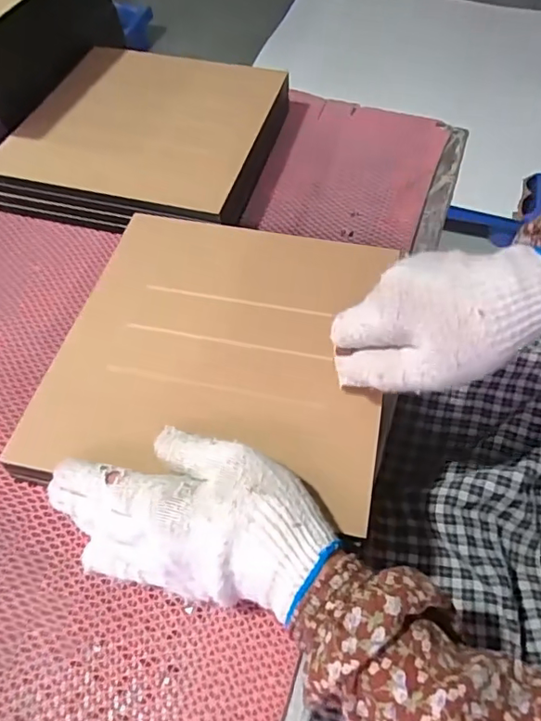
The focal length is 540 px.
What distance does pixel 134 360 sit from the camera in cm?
40.7

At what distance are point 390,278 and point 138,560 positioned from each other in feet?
0.74

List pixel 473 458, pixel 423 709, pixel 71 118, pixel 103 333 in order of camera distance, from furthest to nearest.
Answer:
pixel 71 118, pixel 473 458, pixel 103 333, pixel 423 709

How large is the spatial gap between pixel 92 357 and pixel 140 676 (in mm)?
209

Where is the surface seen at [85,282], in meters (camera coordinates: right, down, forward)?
(-0.169, -0.074, 0.496)

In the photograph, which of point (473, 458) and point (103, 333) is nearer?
point (103, 333)

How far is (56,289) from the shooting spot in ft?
1.62

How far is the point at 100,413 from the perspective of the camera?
15.32 inches

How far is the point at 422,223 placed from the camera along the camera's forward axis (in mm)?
518

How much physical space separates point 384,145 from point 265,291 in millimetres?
263

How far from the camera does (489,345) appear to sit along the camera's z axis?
304mm

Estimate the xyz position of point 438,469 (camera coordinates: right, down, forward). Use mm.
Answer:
(158, 100, 507)

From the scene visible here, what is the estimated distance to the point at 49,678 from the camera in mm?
339

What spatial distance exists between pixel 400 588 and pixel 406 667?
0.111 ft

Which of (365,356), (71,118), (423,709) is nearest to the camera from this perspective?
(423,709)

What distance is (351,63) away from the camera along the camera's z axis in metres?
1.81

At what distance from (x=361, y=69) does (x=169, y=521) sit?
1931 millimetres

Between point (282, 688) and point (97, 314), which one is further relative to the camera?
point (97, 314)

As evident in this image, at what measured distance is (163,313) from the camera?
1.404 ft

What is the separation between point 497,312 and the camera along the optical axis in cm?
30.1

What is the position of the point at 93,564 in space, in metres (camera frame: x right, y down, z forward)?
(-0.113, 0.128, 0.362)

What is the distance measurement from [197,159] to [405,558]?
40.5cm

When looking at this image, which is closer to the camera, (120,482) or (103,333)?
(120,482)
